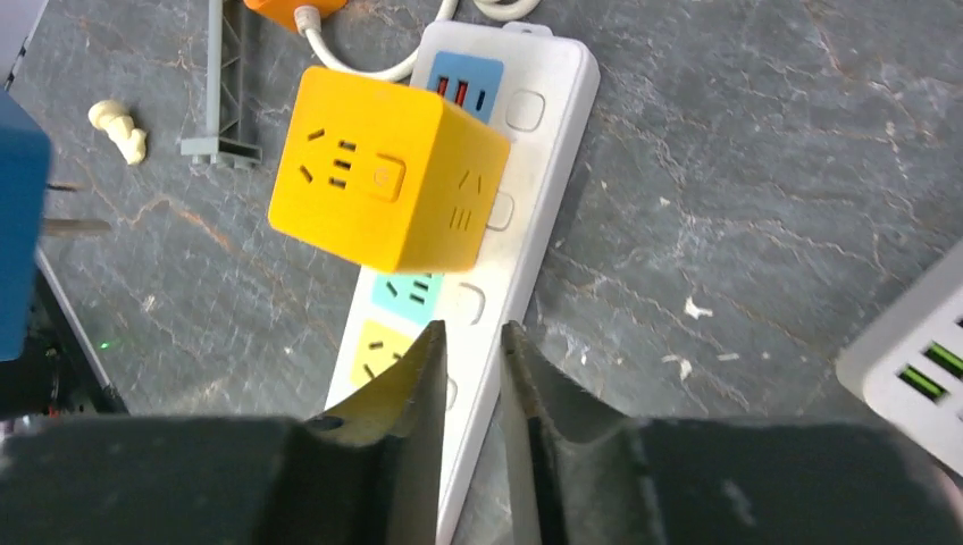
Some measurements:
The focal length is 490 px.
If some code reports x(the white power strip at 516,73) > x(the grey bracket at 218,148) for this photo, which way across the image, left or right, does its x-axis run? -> Right
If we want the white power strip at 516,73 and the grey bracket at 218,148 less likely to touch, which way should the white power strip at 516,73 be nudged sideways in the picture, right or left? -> Right
